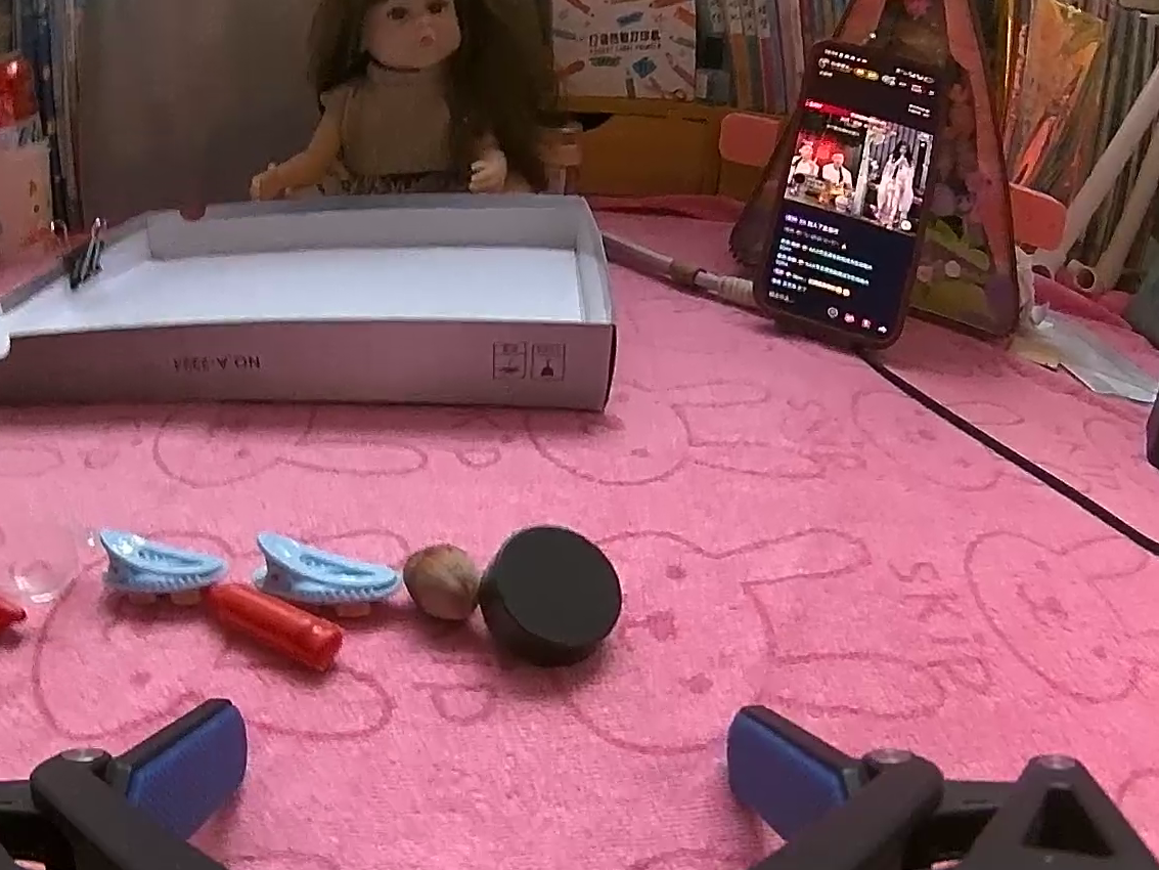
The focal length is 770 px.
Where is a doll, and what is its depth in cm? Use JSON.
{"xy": [431, 78], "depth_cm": 47.2}
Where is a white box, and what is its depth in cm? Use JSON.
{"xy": [397, 263], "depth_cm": 43.7}
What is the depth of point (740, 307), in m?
0.389
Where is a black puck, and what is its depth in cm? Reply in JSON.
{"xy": [550, 596], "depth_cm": 18.0}
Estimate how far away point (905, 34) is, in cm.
31.5
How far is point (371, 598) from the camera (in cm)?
19.3
